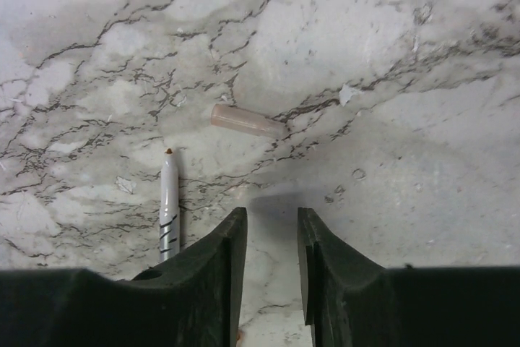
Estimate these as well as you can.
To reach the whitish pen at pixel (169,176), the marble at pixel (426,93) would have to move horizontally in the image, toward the left.
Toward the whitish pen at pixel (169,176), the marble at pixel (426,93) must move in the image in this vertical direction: down.
